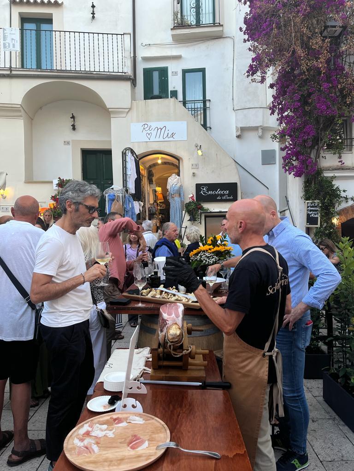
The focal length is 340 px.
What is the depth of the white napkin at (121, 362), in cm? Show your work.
Edge pixels: (99, 381), (149, 348)
Physical span ≈ 37.5 cm
Apparent span = sqrt((149 - 99)^2 + (381 - 348)^2) = 60 px
Depth = focal length * physical span / apparent span = 340 * 37.5 / 60 = 212.5 cm
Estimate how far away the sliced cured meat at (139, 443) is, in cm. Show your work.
Edge pixels: (127, 443), (148, 443)
Physical span ≈ 8.0 cm
Apparent span = 148 - 127 = 21 px
Depth = focal length * physical span / apparent span = 340 * 8.0 / 21 = 129.5 cm
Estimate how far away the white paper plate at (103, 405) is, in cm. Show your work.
Edge pixels: (86, 405), (119, 400)
Physical span ≈ 16.2 cm
Apparent span = sqrt((119 - 86)^2 + (405 - 400)^2) = 33 px
Depth = focal length * physical span / apparent span = 340 * 16.2 / 33 = 166.9 cm
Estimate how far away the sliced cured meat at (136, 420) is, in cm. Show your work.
Edge pixels: (126, 420), (144, 421)
Physical span ≈ 7.6 cm
Apparent span = sqrt((144 - 126)^2 + (421 - 420)^2) = 18 px
Depth = focal length * physical span / apparent span = 340 * 7.6 / 18 = 143.6 cm
